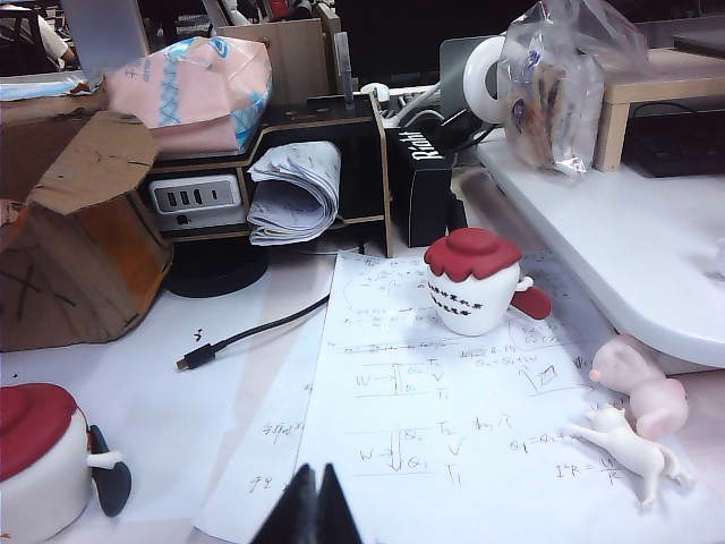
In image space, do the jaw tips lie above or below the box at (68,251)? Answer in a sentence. In the photo, the jaw tips are below the box at (68,251).
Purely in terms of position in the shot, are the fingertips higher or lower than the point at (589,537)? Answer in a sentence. The fingertips are higher in the shot.
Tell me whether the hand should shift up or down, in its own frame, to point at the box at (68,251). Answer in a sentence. In the end effector's frame, the vertical direction toward the box at (68,251) is down.
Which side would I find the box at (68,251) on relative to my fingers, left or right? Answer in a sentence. Relative to the gripper, the box at (68,251) is on the left.
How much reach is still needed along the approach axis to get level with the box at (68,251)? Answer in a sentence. Only counting the approach direction, the box at (68,251) is forward of the fingertip plane by 238 millimeters.
